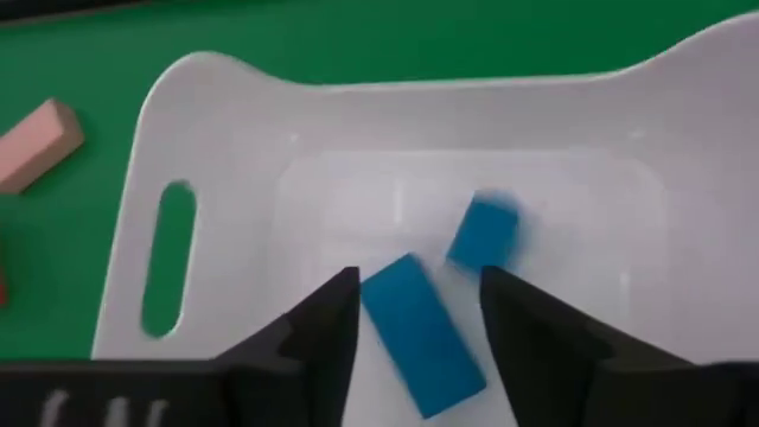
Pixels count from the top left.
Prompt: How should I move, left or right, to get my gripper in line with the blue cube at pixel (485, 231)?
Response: Right

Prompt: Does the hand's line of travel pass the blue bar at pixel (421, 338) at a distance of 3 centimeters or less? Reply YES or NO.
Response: NO

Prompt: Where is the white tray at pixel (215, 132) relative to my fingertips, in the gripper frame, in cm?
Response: 7.5 centimeters to the left, then 3.4 centimeters up, then 5.4 centimeters forward

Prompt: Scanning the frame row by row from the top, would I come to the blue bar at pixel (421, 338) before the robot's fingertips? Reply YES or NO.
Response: NO

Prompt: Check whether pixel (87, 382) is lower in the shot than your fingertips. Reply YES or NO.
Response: YES

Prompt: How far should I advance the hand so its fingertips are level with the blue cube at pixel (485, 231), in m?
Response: 0.041 meters

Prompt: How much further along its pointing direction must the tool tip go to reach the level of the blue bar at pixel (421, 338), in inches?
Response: 1.2 inches

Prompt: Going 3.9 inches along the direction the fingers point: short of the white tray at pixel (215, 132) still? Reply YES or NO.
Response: NO

